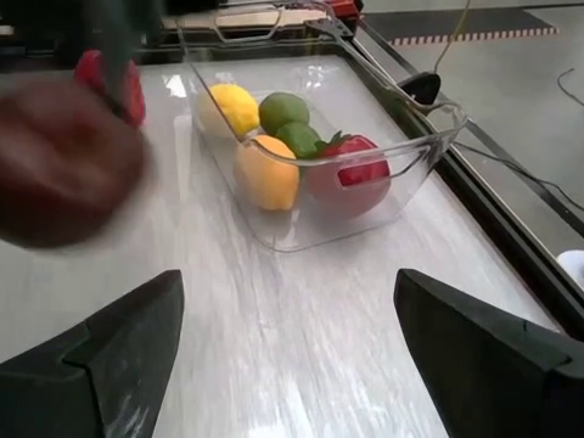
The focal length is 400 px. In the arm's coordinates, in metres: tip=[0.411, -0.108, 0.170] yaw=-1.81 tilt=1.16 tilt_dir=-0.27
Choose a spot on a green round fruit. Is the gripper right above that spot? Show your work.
Green round fruit: pixel (281, 107)
Where the gripper would land: below the picture
Offset right in the picture ≈ 0.027 m
Offset up in the picture ≈ 0.305 m
Picture right, in the arm's axes = (cos(yaw), sin(yaw)) = (cos(-1.81), sin(-1.81)) = (-0.237, -0.972)
Picture up, in the arm's axes = (-sin(yaw), cos(yaw)) = (0.972, -0.237)
Move = offset right × picture right + offset up × picture up = 0.027 × (-0.237, -0.972) + 0.305 × (0.972, -0.237) = (0.290, -0.099) m
New position = tip + move = (0.411, -0.108) + (0.290, -0.099) = (0.701, -0.207) m
Length of the move = √(0.290² + (-0.099)²) = 0.306 m
Lined up (within 0.02 m)? 0.306 ≥ 0.02, so no
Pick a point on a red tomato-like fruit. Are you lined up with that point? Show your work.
Red tomato-like fruit: pixel (349, 186)
Where the gripper would land: below the picture
Offset right in the picture ≈ 0.067 m
Offset up in the picture ≈ 0.163 m
Picture right, in the arm's axes = (cos(yaw), sin(yaw)) = (cos(-1.81), sin(-1.81)) = (-0.237, -0.972)
Picture up, in the arm's axes = (-sin(yaw), cos(yaw)) = (0.972, -0.237)
Move = offset right × picture right + offset up × picture up = 0.067 × (-0.237, -0.972) + 0.163 × (0.972, -0.237) = (0.143, -0.104) m
New position = tip + move = (0.411, -0.108) + (0.143, -0.104) = (0.554, -0.212) m
Length of the move = √(0.143² + (-0.104)²) = 0.177 m
Lined up (within 0.02 m)? 0.177 ≥ 0.02, so no
